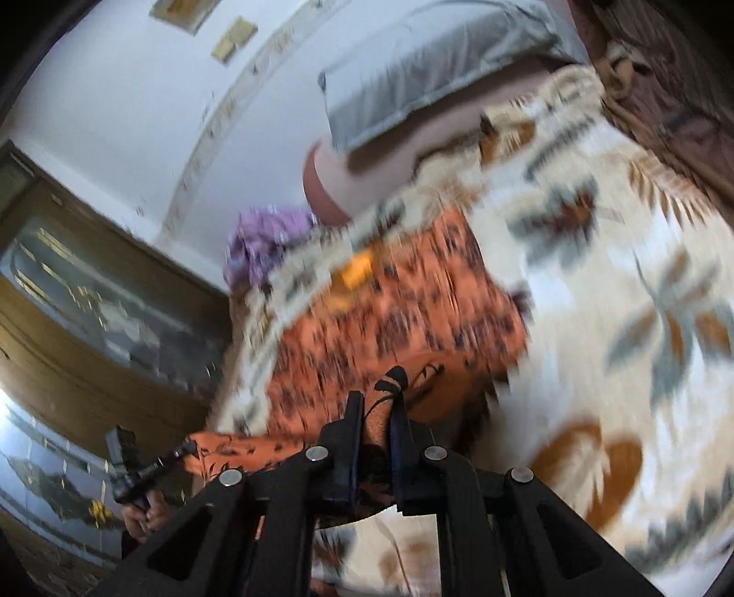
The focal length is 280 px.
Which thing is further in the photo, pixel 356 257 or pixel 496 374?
pixel 356 257

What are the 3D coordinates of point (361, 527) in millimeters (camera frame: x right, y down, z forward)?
(-12, 230, 260)

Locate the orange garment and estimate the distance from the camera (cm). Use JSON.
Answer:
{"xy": [395, 317], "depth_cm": 37.9}

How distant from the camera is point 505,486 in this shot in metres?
0.07

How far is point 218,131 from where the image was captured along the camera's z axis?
2.418 ft

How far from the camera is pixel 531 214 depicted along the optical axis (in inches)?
12.35

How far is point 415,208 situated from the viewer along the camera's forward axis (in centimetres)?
52.3

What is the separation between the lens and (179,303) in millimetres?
1157

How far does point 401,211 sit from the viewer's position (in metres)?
0.55

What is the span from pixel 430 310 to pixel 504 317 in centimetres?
9.7

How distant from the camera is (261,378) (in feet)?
2.00

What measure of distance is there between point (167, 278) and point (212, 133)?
0.75 meters

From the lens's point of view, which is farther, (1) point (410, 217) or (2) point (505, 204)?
(1) point (410, 217)

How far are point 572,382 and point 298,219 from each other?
774mm

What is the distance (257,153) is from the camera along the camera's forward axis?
2.704 ft

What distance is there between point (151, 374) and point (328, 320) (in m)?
1.03

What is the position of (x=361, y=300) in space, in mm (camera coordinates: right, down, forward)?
(-17, -38, 449)

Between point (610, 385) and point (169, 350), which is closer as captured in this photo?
point (610, 385)
